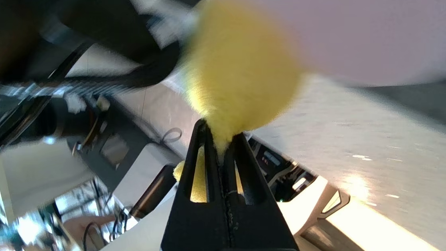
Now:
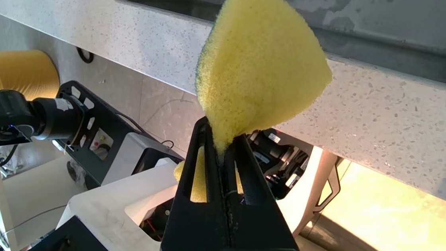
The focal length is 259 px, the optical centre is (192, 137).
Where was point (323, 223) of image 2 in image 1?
[322, 225]
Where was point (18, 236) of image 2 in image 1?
[15, 208]
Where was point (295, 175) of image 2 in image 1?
[303, 179]
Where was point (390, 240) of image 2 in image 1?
[387, 250]
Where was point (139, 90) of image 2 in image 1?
hidden
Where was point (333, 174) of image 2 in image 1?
hidden
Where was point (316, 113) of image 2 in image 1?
[388, 180]
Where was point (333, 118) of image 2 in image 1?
[410, 191]
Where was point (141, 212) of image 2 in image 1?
out of view
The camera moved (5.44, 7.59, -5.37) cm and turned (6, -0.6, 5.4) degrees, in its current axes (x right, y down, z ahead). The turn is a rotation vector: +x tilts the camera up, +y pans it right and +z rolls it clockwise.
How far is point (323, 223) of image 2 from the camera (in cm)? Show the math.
Match in image 1: (322, 225)
Lens distortion: small
Without the rotation = (322, 225) rotated by (-6, 0.6, -5.4) degrees = (340, 243)
Parallax in y = 243 - 223 = 20 px
Pixels from centre = 243 - 137 = 106 px
Depth = (focal length × move down - pixels from centre × move ahead) / parallax = (259 × 7.59 - 106 × (-5.37)) / 20 = (1965.81 - (-569.22)) / 20 = 2535.03 / 20 = 126.8 cm
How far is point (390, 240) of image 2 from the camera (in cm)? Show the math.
Match in image 1: (387, 250)
Lens distortion: small
Without the rotation = (387, 250) rotated by (-6, 0.6, -5.4) degrees = (413, 264)
Parallax in y = 264 - 240 = 24 px
Pixels from centre = 264 - 137 = 127 px
Depth = (focal length × move down - pixels from centre × move ahead) / parallax = (259 × 7.59 - 127 × (-5.37)) / 24 = (1965.81 - (-681.99)) / 24 = 2647.8 / 24 = 110.3 cm
